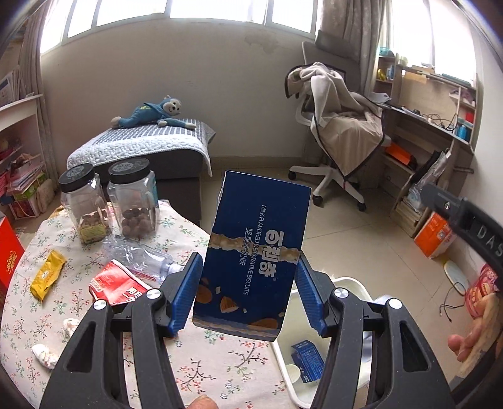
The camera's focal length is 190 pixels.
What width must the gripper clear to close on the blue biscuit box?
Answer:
5.2 centimeters
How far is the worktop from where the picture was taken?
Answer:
20.5 centimeters
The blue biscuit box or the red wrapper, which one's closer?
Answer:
the blue biscuit box
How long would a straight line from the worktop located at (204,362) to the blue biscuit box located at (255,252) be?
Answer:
22.5 centimeters
